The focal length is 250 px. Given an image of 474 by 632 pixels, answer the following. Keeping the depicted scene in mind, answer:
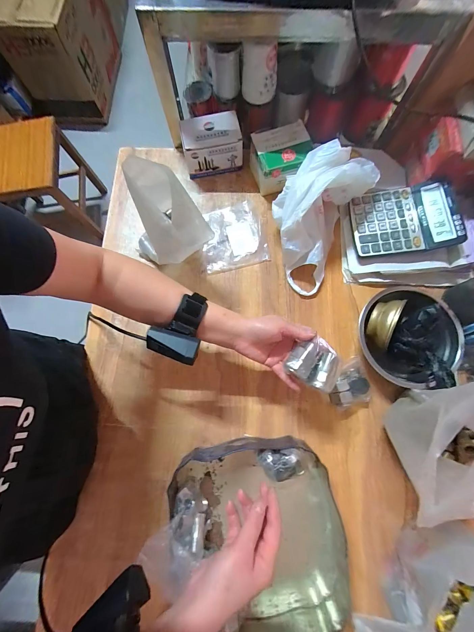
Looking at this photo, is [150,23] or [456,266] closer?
[150,23]

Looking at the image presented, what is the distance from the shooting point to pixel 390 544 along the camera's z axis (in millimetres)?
406

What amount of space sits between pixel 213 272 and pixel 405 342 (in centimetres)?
37.3

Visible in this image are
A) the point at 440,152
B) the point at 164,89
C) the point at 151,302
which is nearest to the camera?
the point at 151,302

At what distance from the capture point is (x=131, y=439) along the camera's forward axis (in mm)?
438

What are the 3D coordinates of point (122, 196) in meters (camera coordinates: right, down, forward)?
(-0.254, -0.265, 0.547)

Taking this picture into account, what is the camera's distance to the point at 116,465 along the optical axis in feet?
1.422

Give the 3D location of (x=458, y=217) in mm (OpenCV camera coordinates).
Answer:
(398, -177, 444)

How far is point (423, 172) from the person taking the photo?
48.9 centimetres

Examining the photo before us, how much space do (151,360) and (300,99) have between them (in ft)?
2.076

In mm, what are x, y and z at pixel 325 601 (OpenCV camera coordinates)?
(135, 437, 379)

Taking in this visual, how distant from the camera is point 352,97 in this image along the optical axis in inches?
20.54

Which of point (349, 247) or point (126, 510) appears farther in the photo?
point (349, 247)

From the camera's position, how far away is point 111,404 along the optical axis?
18.05 inches

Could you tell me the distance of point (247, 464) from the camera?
0.427 m

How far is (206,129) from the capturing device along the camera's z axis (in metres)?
0.509

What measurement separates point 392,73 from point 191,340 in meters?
0.615

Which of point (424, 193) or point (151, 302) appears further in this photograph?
point (424, 193)

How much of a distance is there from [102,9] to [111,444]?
7.453 feet

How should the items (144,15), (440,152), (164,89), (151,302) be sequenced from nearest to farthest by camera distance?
(151,302) < (144,15) < (440,152) < (164,89)

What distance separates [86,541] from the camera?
41.0 centimetres

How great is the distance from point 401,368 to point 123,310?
1.582 ft

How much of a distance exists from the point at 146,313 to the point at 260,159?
0.382 m
